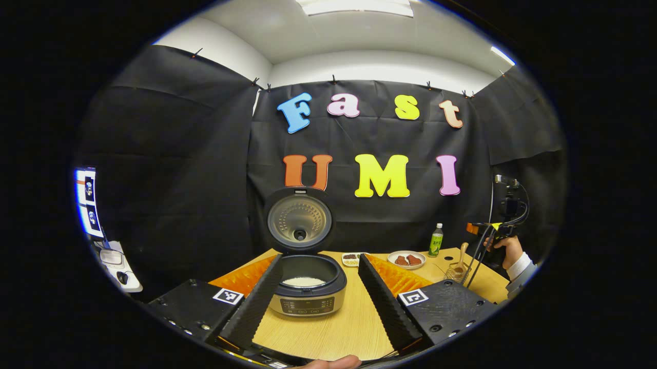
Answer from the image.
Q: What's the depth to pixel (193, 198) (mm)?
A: 687 millimeters
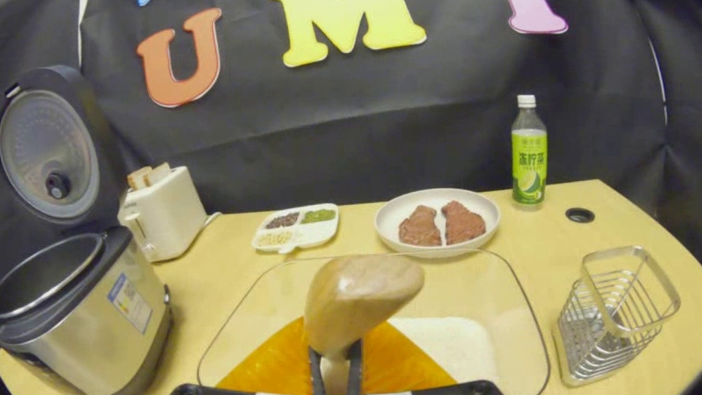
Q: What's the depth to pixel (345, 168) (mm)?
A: 728 millimeters
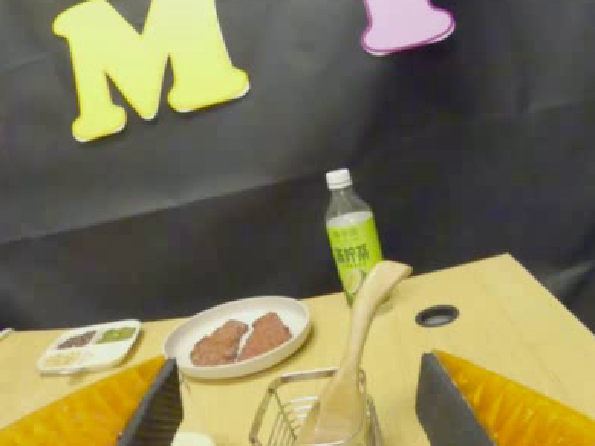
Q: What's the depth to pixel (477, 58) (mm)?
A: 762 millimeters
